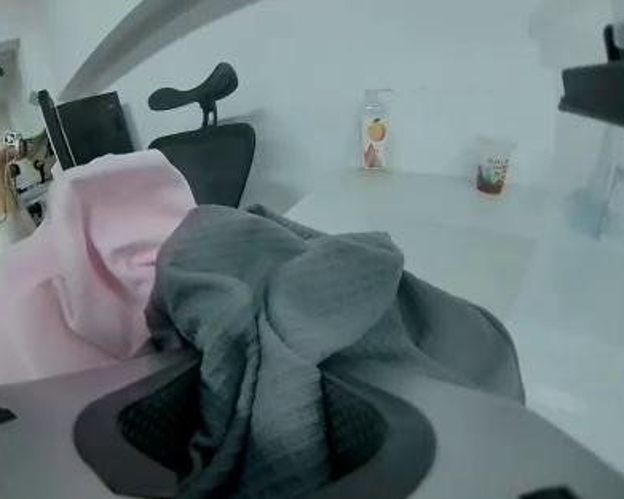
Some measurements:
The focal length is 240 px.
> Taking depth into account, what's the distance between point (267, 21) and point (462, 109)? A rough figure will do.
63 cm
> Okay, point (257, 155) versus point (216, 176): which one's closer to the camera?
Point (216, 176)
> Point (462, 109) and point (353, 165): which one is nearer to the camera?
Point (462, 109)
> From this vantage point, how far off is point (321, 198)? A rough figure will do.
58 cm
